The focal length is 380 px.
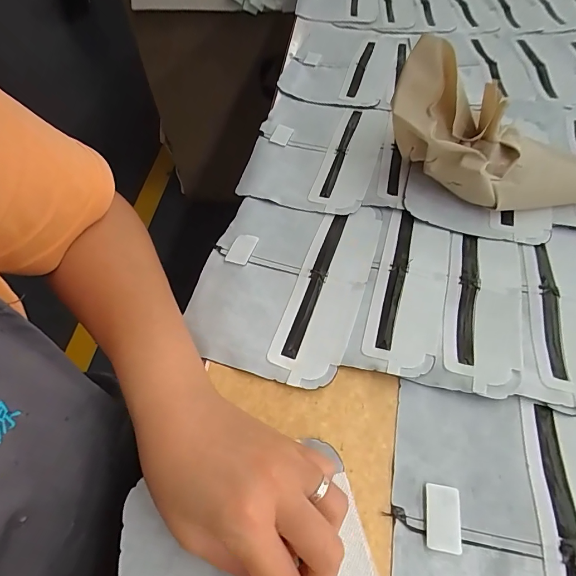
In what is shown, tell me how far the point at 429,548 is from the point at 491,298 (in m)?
0.180

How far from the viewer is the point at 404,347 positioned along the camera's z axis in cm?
27.1

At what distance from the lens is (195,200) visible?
4.325 ft

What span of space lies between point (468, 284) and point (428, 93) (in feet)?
0.559

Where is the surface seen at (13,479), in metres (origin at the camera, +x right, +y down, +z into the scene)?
(-0.125, 0.087, 0.173)

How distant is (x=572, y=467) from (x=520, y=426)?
0.033 meters

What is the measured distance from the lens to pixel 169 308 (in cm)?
26.4

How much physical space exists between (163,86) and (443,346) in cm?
111.8

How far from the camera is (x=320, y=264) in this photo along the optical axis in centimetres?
31.4

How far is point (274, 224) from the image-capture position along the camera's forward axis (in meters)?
0.344

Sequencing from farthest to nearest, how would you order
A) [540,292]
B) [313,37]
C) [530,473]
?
[313,37] → [540,292] → [530,473]

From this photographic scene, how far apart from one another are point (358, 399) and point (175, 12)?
109.9 cm

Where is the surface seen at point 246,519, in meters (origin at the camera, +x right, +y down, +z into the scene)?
(-0.019, 0.103, 0.170)

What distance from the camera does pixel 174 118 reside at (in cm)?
114.1

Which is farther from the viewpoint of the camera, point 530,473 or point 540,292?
point 540,292

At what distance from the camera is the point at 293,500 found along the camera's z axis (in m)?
0.186

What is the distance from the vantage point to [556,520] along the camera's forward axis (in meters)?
0.214

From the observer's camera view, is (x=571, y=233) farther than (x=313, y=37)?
No

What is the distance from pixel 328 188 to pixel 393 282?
117 millimetres

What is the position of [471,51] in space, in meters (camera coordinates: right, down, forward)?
(0.279, -0.359, 0.579)

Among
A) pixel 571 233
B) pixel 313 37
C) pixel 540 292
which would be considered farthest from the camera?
pixel 313 37

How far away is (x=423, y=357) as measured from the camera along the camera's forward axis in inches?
10.48

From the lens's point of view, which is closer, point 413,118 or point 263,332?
point 263,332
